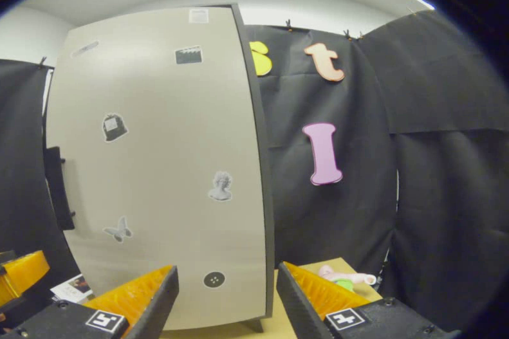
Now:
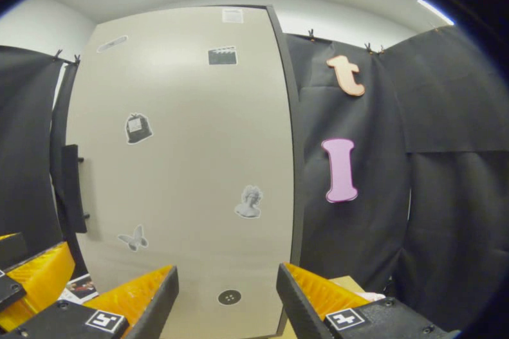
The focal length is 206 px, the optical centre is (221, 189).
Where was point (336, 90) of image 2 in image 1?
[315, 77]
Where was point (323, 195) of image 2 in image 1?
[307, 179]
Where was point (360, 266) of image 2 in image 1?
[352, 248]
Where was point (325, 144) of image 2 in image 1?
[306, 129]
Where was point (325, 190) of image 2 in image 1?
[309, 174]
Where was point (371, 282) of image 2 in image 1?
[365, 264]
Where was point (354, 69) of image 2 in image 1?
[333, 56]
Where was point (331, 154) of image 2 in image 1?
[313, 138]
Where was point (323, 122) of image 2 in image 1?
[304, 108]
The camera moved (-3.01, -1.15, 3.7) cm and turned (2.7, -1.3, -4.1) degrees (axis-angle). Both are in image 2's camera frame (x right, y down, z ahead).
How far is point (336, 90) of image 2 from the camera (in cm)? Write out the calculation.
Same point in image 1: (315, 77)
Lens distortion: too large to triangulate
Depth by eye ≈ 72.6 cm
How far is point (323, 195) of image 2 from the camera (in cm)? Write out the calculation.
Same point in image 1: (307, 179)
Lens distortion: too large to triangulate
Depth by eye ≈ 76.2 cm
